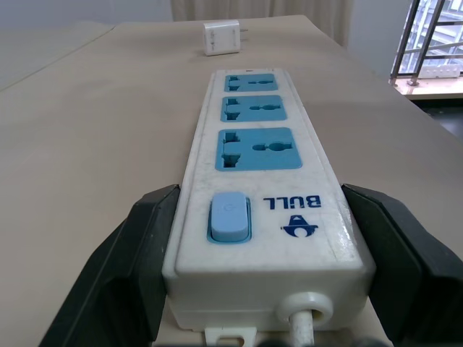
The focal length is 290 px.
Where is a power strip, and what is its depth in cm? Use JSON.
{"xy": [268, 249], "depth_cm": 7.7}
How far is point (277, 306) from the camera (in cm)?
7.9
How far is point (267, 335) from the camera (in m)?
0.087
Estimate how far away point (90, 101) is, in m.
0.257
